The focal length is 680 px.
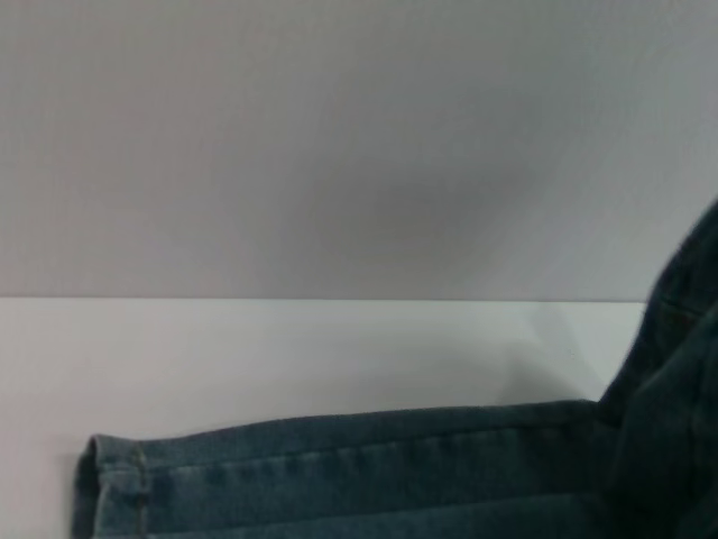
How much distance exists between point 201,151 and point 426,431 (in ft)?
0.582

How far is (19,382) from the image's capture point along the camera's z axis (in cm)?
30.0

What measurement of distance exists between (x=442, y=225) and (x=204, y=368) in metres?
0.163

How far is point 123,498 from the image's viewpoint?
0.270 m

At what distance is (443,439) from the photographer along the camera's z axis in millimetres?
349

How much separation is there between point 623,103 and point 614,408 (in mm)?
171

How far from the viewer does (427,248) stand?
1.376ft

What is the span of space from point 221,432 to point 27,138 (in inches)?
5.93

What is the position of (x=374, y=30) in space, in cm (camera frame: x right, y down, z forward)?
(1.0, -10.8, 30.6)

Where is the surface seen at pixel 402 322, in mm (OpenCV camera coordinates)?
(32, 32, 430)

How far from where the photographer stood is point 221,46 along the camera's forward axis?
0.287 m

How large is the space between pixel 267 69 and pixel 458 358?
8.30 inches

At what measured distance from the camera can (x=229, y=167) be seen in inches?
12.96

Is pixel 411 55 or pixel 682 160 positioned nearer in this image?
pixel 411 55

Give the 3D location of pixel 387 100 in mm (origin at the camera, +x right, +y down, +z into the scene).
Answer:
(18, -84, 334)

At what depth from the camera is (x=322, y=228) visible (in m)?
0.377

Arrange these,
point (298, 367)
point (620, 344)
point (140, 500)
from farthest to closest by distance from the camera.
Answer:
point (620, 344) → point (298, 367) → point (140, 500)

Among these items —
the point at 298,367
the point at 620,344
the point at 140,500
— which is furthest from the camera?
the point at 620,344

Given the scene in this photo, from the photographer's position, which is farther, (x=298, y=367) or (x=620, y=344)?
(x=620, y=344)

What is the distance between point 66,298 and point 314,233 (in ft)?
0.434

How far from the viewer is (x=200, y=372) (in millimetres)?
339

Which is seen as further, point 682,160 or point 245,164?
point 682,160

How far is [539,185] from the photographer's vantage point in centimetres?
41.4
